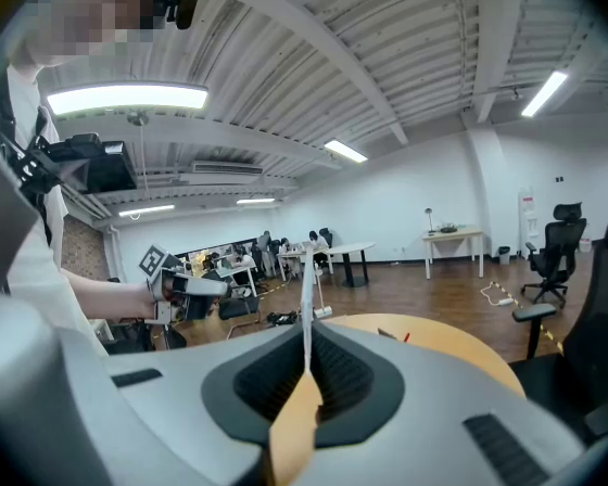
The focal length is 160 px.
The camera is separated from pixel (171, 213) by three hundred sixty-eight centimetres.
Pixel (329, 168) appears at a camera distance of four hundred thirty-two centimetres.
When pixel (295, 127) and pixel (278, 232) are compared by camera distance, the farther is pixel (278, 232).
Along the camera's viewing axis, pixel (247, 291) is three hundred fifty-three centimetres out.
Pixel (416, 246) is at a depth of three hundred twenty-five centimetres.
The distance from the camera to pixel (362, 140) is three hundred nineteen centimetres.
